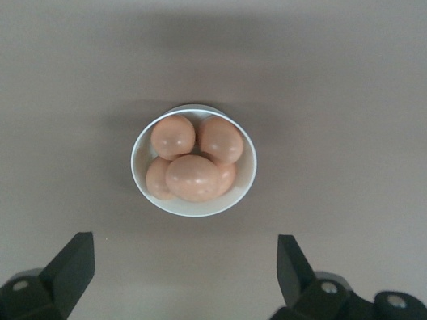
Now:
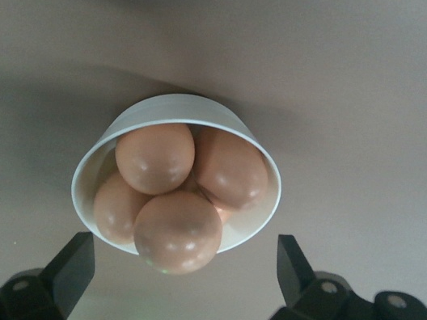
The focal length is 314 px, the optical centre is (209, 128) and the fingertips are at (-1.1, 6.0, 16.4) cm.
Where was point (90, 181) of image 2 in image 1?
[142, 167]
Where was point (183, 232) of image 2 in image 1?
[193, 173]
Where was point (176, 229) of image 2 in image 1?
[188, 172]
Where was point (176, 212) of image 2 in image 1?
[187, 163]
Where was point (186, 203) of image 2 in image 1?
[193, 159]
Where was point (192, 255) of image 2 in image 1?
[202, 187]
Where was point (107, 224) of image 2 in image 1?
[155, 189]
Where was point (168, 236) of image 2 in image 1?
[185, 177]
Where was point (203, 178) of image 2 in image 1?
[203, 147]
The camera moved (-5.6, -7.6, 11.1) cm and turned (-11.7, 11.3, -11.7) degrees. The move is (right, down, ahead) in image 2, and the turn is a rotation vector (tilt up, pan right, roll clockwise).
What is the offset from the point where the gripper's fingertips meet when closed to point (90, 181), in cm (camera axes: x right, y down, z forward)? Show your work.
Same point in image 1: (142, 167)
Lens distortion: small
Without the rotation = (142, 167) rotated by (11.7, -11.3, 11.7) degrees = (73, 81)
Shift in y = 81 − 181 = -100 px
Pixels from centre = 81 − 128 = -47 px
Depth = (focal length × move down − pixels from centre × move ahead) / shift = (314 × (-7.6) − (-47) × 11.1) / (-100) = (-2386.4 − (-521.7)) / (-100) = -1864.7 / (-100) = 18.6 cm
Right of the camera = (x − centre x) × depth / focal length = (90 − 209) × 18.6 / 314 = -7.0 cm
Down from the camera = (y − centre y) × depth / focal length = (181 − 128) × 18.6 / 314 = 3.1 cm
From the fingertips = (right, down, depth) − fingertips = (-7.0, 3.1, 18.6) − (-1.1, 6.0, 16.4) = (-5.9, -2.9, 2.2) cm
Would the fingertips close on that exact spot? no
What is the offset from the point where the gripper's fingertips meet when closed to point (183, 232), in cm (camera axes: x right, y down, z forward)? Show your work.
Same point in image 1: (193, 173)
Lens distortion: small
Without the rotation = (193, 173) rotated by (11.7, -11.3, 11.7) degrees = (128, 98)
Shift in y = 98 − 232 = -134 px
Pixels from centre = 98 − 128 = -30 px
Depth = (focal length × move down − pixels from centre × move ahead) / shift = (314 × (-7.6) − (-30) × 11.1) / (-134) = (-2386.4 − (-333)) / (-134) = -2053.4 / (-134) = 15.3 cm
Right of the camera = (x − centre x) × depth / focal length = (183 − 209) × 15.3 / 314 = -1.3 cm
Down from the camera = (y − centre y) × depth / focal length = (232 − 128) × 15.3 / 314 = 5.1 cm
From the fingertips = (right, down, depth) − fingertips = (-1.3, 5.1, 15.3) − (-1.1, 6.0, 16.4) = (-0.2, -0.9, -1.1) cm
Would the fingertips close on that exact spot? yes
